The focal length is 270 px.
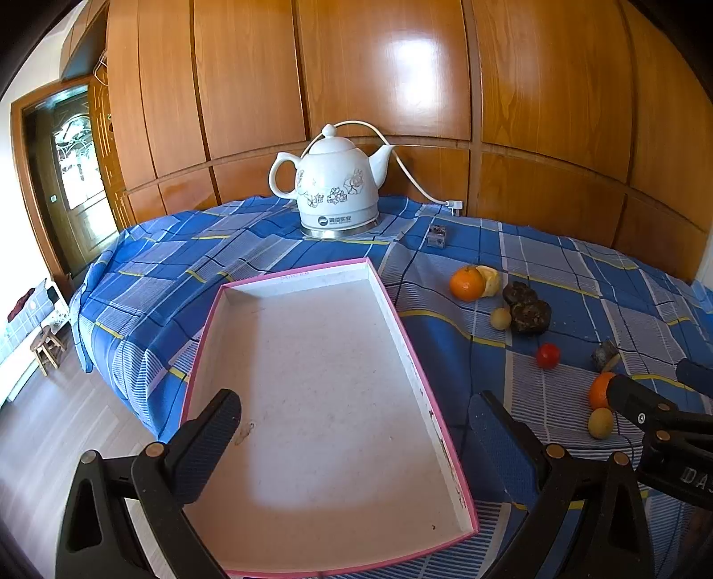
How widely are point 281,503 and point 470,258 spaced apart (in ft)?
1.259

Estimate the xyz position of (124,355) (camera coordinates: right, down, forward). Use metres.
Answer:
(-0.307, 0.060, 0.265)

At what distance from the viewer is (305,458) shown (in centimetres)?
17.4

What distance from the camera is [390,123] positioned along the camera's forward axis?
48.0cm

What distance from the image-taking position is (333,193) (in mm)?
415

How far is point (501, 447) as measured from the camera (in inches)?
2.82

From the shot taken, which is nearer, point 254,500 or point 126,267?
point 254,500

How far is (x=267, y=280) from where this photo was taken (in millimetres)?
319

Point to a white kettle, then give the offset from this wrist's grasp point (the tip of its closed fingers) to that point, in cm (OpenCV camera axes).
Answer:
(332, 187), offset (-3.5, -23.3, 27.9)

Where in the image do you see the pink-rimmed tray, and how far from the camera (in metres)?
[338, 378], 0.229 metres

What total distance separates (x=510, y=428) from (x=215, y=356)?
0.262 meters

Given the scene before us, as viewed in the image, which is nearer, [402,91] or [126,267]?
[402,91]

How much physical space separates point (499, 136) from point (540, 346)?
1.459 feet

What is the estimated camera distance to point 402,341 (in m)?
0.226

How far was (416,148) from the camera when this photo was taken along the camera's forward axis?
1.637ft

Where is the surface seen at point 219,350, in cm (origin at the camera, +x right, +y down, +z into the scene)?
(-14.3, 4.2, 26.2)

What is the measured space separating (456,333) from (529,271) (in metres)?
0.210

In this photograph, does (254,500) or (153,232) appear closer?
(254,500)

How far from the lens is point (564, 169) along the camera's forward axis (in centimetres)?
38.6
